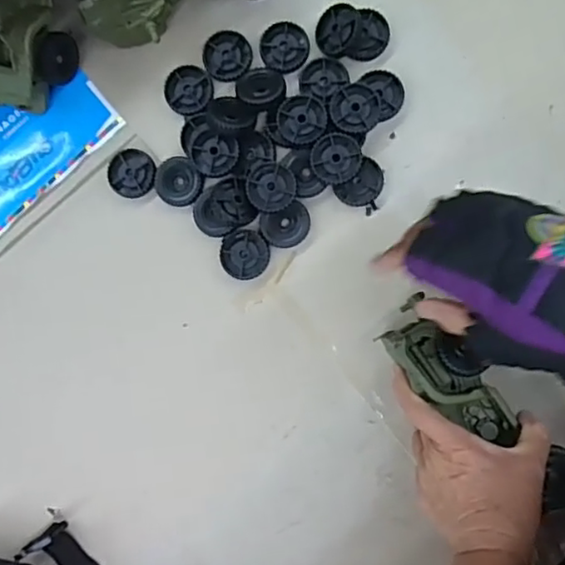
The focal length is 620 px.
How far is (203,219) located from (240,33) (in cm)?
17.8

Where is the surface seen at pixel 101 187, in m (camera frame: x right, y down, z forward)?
(-0.169, -0.088, 0.576)

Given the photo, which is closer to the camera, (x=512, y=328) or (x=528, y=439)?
(x=512, y=328)

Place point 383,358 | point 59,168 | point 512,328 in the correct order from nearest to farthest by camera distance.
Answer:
point 512,328
point 383,358
point 59,168

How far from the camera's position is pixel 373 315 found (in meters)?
0.546

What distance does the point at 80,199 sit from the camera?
0.579 meters

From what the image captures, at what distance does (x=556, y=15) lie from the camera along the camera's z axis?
1.770ft

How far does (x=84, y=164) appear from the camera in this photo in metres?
0.587

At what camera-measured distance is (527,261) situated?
354 mm

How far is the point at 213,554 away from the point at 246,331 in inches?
8.06

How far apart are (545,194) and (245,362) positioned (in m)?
0.302

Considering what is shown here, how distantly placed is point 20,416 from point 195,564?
0.726 feet

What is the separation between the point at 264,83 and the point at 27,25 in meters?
0.207

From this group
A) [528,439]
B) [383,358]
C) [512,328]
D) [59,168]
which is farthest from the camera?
[59,168]

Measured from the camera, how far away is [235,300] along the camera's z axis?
559 mm

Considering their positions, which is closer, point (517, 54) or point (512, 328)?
point (512, 328)

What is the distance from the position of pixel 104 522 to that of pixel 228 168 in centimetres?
34.6

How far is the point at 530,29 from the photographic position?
21.38 inches

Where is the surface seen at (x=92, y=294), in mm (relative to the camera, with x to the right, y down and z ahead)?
(-179, 11, 584)

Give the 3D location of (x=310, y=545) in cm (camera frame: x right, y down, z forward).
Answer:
(2.5, 23.4, 54.9)

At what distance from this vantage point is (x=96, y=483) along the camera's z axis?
57.9cm

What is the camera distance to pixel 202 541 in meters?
0.564

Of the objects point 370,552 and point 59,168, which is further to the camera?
point 59,168
